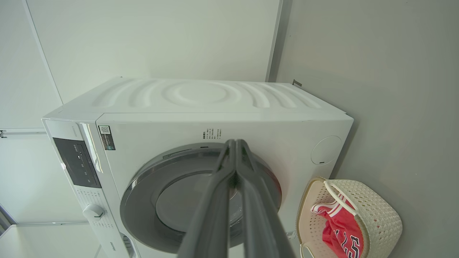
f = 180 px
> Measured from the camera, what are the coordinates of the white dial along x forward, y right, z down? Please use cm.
(49.2, -38.7, 19.8)
